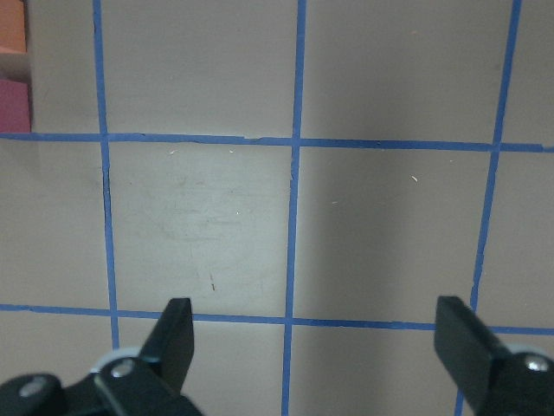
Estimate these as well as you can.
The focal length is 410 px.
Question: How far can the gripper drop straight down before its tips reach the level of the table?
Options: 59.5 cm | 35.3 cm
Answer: 35.3 cm

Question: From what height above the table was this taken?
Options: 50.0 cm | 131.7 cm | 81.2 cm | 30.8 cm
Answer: 50.0 cm

